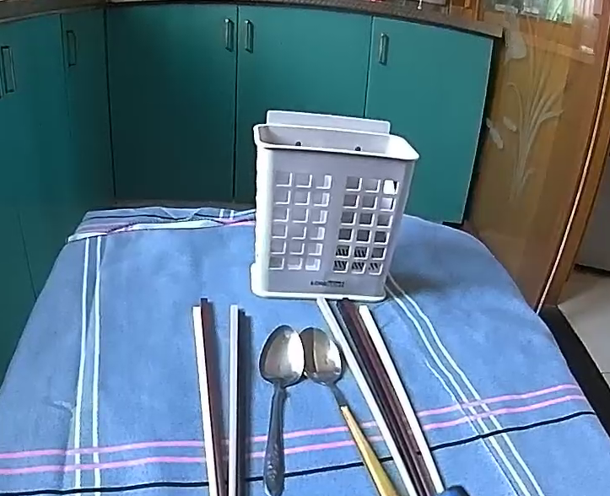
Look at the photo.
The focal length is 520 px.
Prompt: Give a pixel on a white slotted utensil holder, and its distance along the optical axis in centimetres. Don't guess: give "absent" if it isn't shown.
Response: x=333, y=212, 47 cm

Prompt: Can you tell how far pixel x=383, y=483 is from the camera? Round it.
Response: Somewhere near 33 cm.

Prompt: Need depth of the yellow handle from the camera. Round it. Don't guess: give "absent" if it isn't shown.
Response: It's roughly 39 cm from the lens.

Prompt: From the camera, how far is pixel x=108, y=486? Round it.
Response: 30 cm.

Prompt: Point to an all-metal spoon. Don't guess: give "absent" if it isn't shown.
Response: x=278, y=390

